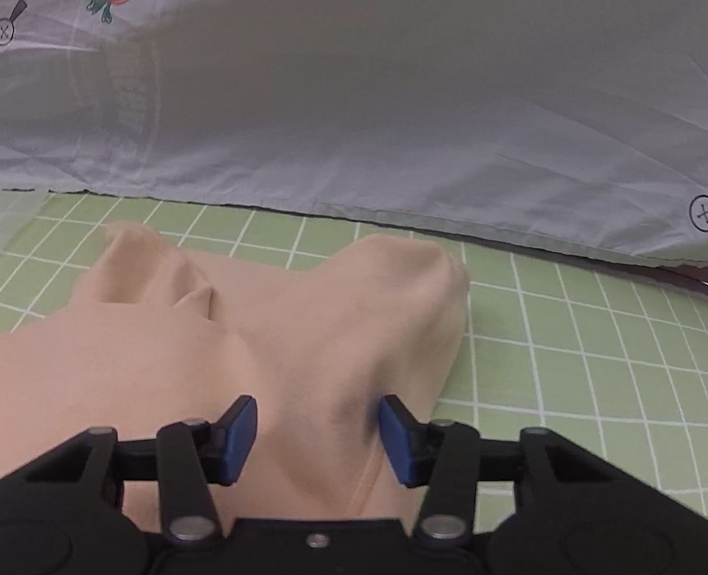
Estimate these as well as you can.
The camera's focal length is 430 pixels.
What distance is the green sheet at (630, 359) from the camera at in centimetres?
24.0 centimeters.
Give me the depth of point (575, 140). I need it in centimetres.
25.8 centimeters.
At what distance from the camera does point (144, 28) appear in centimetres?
22.7 centimeters.
